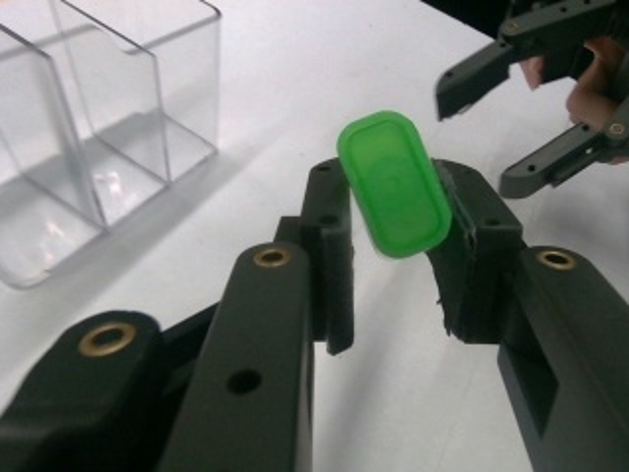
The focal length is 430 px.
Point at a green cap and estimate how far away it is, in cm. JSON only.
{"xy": [394, 183], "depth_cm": 9.3}
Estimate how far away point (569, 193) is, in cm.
33.4
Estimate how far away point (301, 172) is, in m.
0.268
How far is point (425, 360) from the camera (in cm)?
21.2
